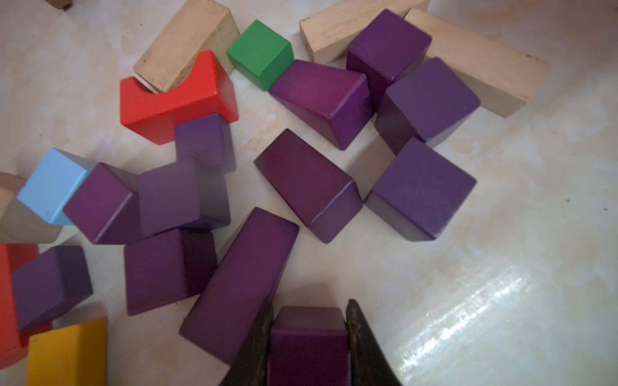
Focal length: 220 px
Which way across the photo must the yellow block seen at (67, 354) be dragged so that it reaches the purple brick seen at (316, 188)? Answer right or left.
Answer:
right
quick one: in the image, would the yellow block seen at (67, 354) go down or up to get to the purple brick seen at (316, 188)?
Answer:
up
